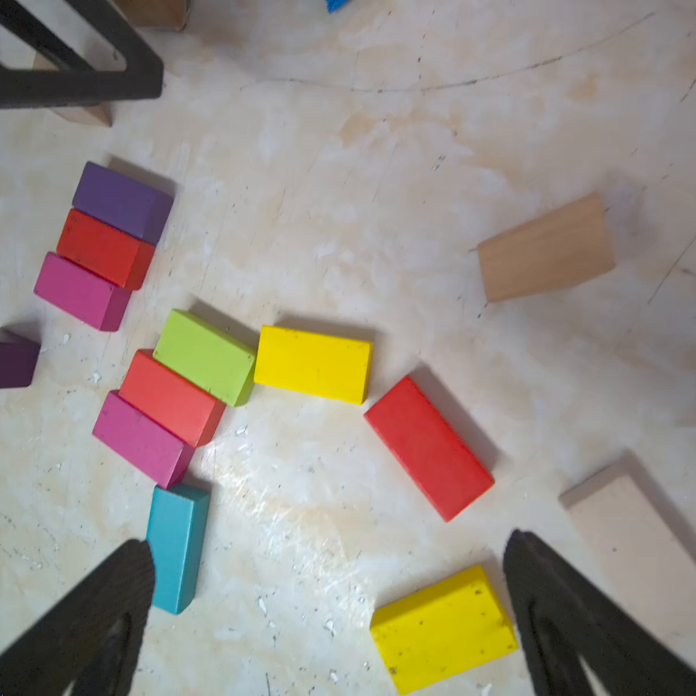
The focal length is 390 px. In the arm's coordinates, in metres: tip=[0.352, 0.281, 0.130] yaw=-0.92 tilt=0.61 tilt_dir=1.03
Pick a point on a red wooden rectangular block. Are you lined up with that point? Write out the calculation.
Red wooden rectangular block: pixel (430, 449)
Where the gripper would land if lowered vertically: (384, 460)
Error right in the picture ≈ 0.024 m
Error up in the picture ≈ 0.008 m
Picture right, in the arm's axes = (cos(yaw), sin(yaw)) = (cos(-0.92), sin(-0.92)) = (0.606, -0.796)
Picture up, in the arm's axes = (-sin(yaw), cos(yaw)) = (0.796, 0.606)
Move = error right · picture right + error up · picture up = 0.024 · (0.606, -0.796) + 0.008 · (0.796, 0.606) = (0.021, -0.014) m
Target = tip + move = (0.352, 0.281) + (0.021, -0.014) = (0.373, 0.267) m
Distance to move = √(0.021² + (-0.014)²) = 0.025 m
Lined up (within 0.02 m)? 0.025 ≥ 0.02, so no
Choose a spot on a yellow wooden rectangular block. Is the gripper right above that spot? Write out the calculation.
Yellow wooden rectangular block: pixel (445, 627)
Where the gripper would land if lowered vertically: (384, 460)
Error right in the picture ≈ 0.029 m
Error up in the picture ≈ -0.067 m
Picture right, in the arm's axes = (cos(yaw), sin(yaw)) = (cos(-0.92), sin(-0.92)) = (0.606, -0.796)
Picture up, in the arm's axes = (-sin(yaw), cos(yaw)) = (0.796, 0.606)
Move = error right · picture right + error up · picture up = 0.029 · (0.606, -0.796) + (-0.067) · (0.796, 0.606) = (-0.036, -0.064) m
Target = tip + move = (0.352, 0.281) + (-0.036, -0.064) = (0.316, 0.217) m
Distance to move = √((-0.036)² + (-0.064)²) = 0.073 m
Lined up (within 0.02 m)? 0.073 ≥ 0.02, so no
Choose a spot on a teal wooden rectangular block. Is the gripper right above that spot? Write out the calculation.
Teal wooden rectangular block: pixel (176, 546)
Where the gripper would land if lowered vertically: (384, 460)
Error right in the picture ≈ -0.116 m
Error up in the picture ≈ -0.048 m
Picture right, in the arm's axes = (cos(yaw), sin(yaw)) = (cos(-0.92), sin(-0.92)) = (0.606, -0.796)
Picture up, in the arm's axes = (-sin(yaw), cos(yaw)) = (0.796, 0.606)
Move = error right · picture right + error up · picture up = -0.116 · (0.606, -0.796) + (-0.048) · (0.796, 0.606) = (-0.109, 0.063) m
Target = tip + move = (0.352, 0.281) + (-0.109, 0.063) = (0.243, 0.344) m
Distance to move = √((-0.109)² + 0.063²) = 0.126 m
Lined up (within 0.02 m)? 0.126 ≥ 0.02, so no
